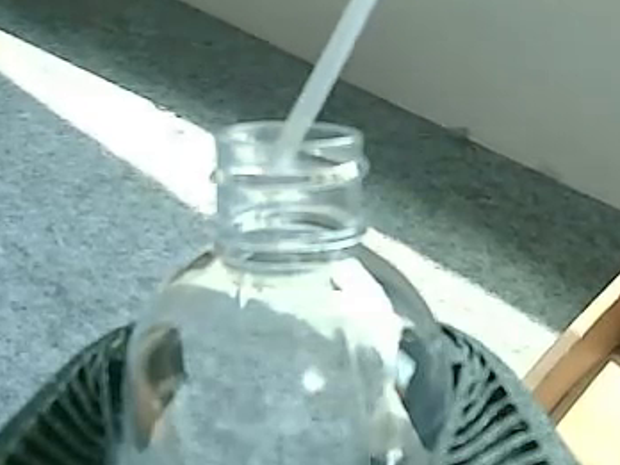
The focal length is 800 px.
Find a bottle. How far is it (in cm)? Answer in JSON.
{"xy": [287, 378], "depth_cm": 10.3}
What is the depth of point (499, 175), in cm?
48.9
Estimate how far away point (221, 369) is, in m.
0.104
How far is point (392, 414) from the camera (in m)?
0.103
